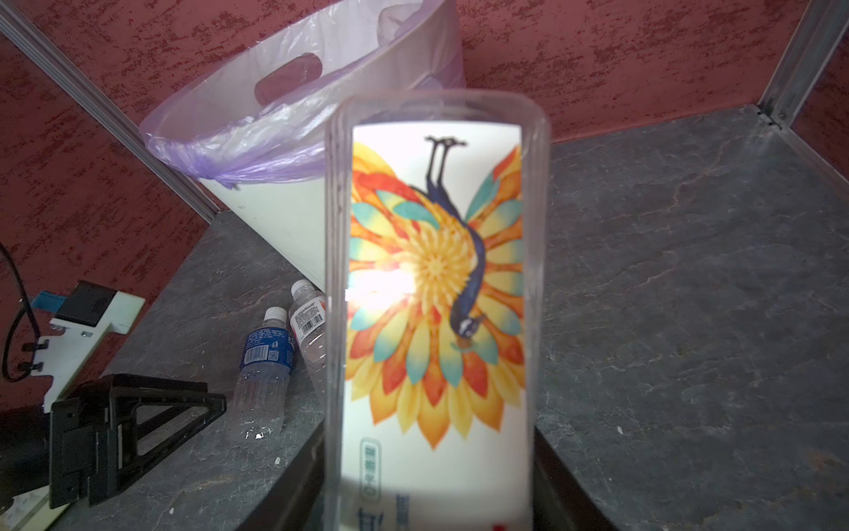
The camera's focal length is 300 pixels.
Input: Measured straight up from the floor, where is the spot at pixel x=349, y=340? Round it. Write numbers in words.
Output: twenty-nine centimetres
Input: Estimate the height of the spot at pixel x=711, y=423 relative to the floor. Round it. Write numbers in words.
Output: zero centimetres
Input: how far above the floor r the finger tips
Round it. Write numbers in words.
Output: twenty-five centimetres
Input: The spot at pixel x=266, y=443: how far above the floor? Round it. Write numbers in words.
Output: zero centimetres
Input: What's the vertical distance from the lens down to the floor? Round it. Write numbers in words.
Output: thirty-five centimetres
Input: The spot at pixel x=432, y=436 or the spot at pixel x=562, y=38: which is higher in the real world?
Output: the spot at pixel x=432, y=436
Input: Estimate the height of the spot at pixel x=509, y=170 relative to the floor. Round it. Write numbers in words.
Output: thirty centimetres
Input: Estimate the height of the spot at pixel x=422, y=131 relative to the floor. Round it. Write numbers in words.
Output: thirty-one centimetres
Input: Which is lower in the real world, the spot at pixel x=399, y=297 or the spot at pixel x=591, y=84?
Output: the spot at pixel x=591, y=84
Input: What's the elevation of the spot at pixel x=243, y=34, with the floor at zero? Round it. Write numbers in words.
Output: twenty-nine centimetres
